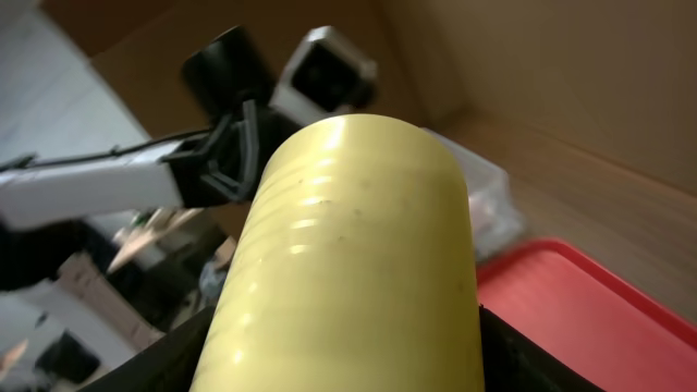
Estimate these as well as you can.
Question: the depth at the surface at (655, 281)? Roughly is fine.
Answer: 387 millimeters

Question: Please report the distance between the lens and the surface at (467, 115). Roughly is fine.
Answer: 907 millimeters

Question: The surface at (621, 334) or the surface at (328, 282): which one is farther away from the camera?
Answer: the surface at (621, 334)

